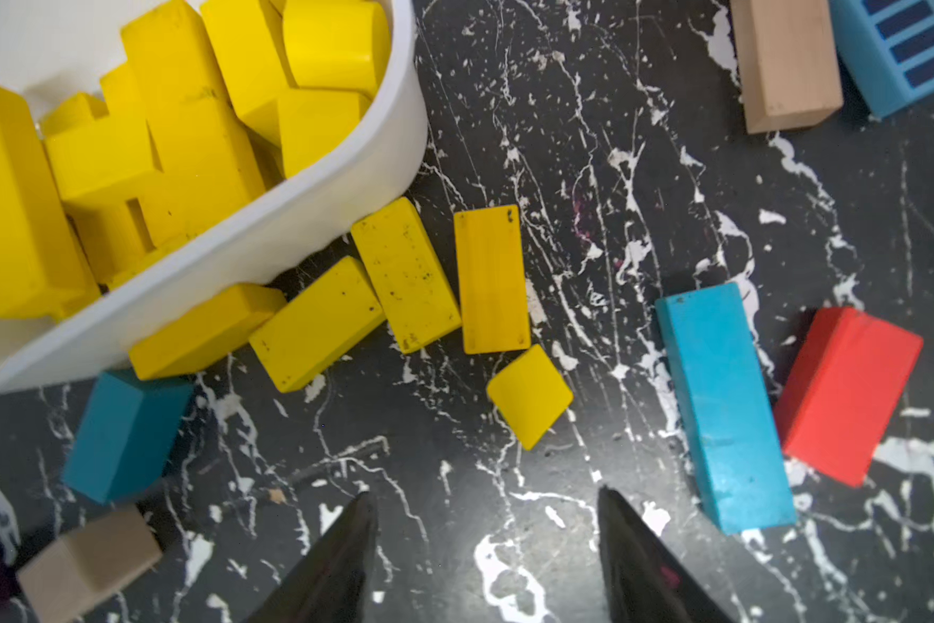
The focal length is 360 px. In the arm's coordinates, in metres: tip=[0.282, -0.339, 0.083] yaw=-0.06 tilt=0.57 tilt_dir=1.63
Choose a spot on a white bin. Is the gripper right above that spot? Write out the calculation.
White bin: pixel (244, 249)
Going straight down, the gripper lands at: (500, 442)
Offset right in the picture ≈ -0.087 m
Offset up in the picture ≈ 0.073 m
Picture right, in the arm's axes = (cos(yaw), sin(yaw)) = (cos(-0.06), sin(-0.06)) = (0.998, -0.060)
Picture up, in the arm's axes = (-sin(yaw), cos(yaw)) = (0.060, 0.998)
Move = offset right × picture right + offset up × picture up = -0.087 × (0.998, -0.060) + 0.073 × (0.060, 0.998) = (-0.082, 0.078) m
New position = tip + move = (0.282, -0.339) + (-0.082, 0.078) = (0.200, -0.261) m
Distance to move = √((-0.082)² + 0.078²) = 0.113 m
Lined up (within 0.02 m)? 0.113 ≥ 0.02, so no
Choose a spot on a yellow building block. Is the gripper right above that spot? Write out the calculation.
Yellow building block: pixel (389, 234)
Going straight down, the gripper lands at: (500, 442)
Offset right in the picture ≈ -0.048 m
Offset up in the picture ≈ 0.087 m
Picture right, in the arm's axes = (cos(yaw), sin(yaw)) = (cos(-0.06), sin(-0.06)) = (0.998, -0.060)
Picture up, in the arm's axes = (-sin(yaw), cos(yaw)) = (0.060, 0.998)
Move = offset right × picture right + offset up × picture up = -0.048 × (0.998, -0.060) + 0.087 × (0.060, 0.998) = (-0.043, 0.090) m
New position = tip + move = (0.282, -0.339) + (-0.043, 0.090) = (0.239, -0.249) m
Distance to move = √((-0.043)² + 0.090²) = 0.100 m
Lined up (within 0.02 m)? 0.100 ≥ 0.02, so no
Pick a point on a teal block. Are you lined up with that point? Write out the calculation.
Teal block: pixel (131, 419)
Going straight down, the gripper lands at: (500, 442)
Offset right in the picture ≈ -0.162 m
Offset up in the picture ≈ 0.010 m
Picture right, in the arm's axes = (cos(yaw), sin(yaw)) = (cos(-0.06), sin(-0.06)) = (0.998, -0.060)
Picture up, in the arm's axes = (-sin(yaw), cos(yaw)) = (0.060, 0.998)
Move = offset right × picture right + offset up × picture up = -0.162 × (0.998, -0.060) + 0.010 × (0.060, 0.998) = (-0.161, 0.020) m
New position = tip + move = (0.282, -0.339) + (-0.161, 0.020) = (0.121, -0.319) m
Distance to move = √((-0.161)² + 0.020²) = 0.162 m
Lined up (within 0.02 m)? 0.162 ≥ 0.02, so no
